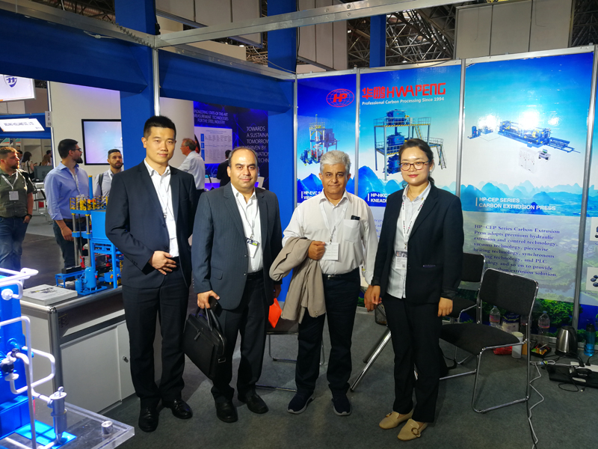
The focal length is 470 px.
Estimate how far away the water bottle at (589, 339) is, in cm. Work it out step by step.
Edges: (591, 323), (588, 356)
Physical span: about 27.1 cm
Apparent span = sqrt((591 - 588)^2 + (356 - 323)^2) = 33 px
Depth = focal length * physical span / apparent span = 470 * 27.1 / 33 = 386.0 cm
